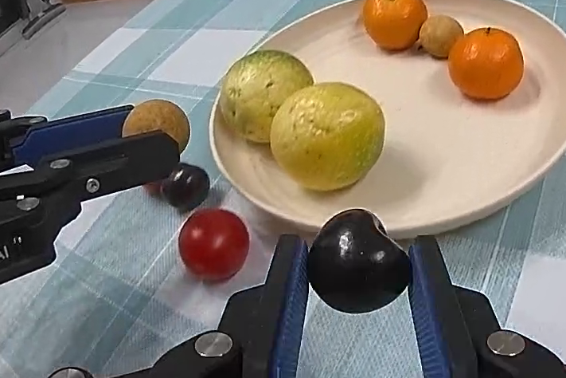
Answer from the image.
### The green-yellow fruit at (x=330, y=130) less wide than 2.6 cm?
No.

### i need the depth for the tangerine at (x=485, y=61)
(in cm)
23.7 cm.

### teleop here, will the tangerine at (x=485, y=61) fit between the pads at 9.2 cm open?
Yes.

